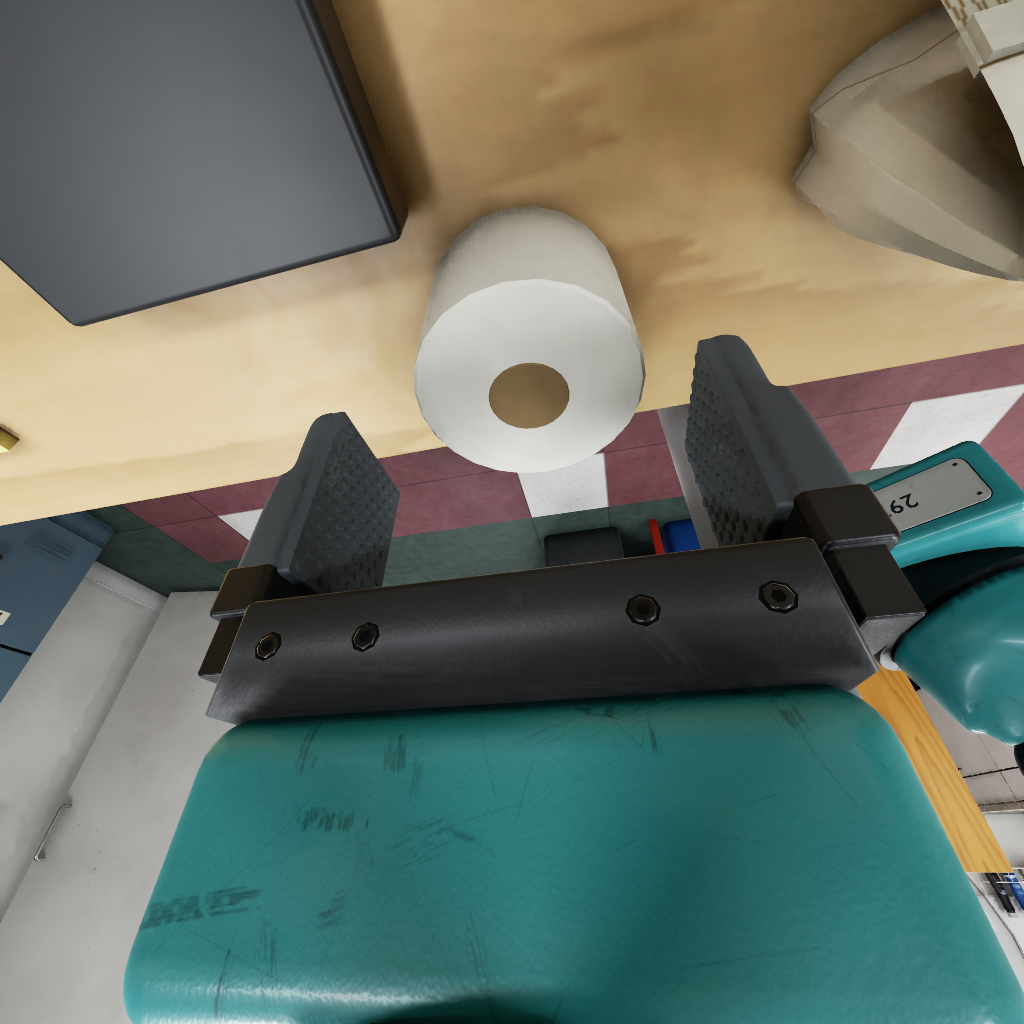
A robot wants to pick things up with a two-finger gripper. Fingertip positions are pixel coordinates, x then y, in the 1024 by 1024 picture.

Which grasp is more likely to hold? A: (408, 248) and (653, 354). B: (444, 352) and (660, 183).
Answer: A

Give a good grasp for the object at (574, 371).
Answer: [[398, 349], [658, 331]]

